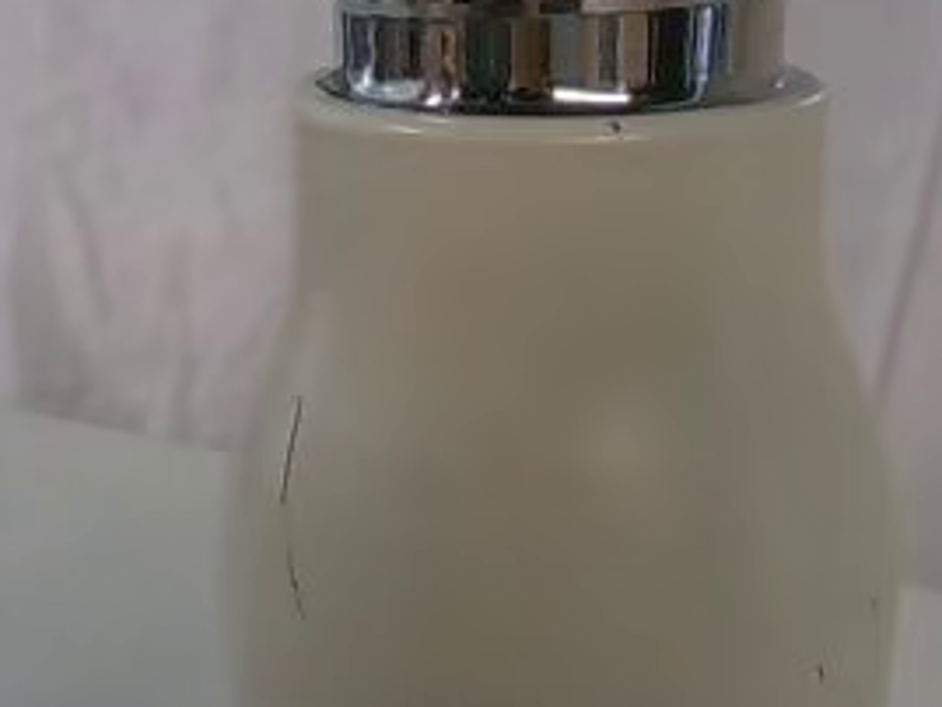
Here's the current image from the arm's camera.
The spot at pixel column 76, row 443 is 0 millimeters above the table.
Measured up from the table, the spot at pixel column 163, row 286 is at 53 millimeters.
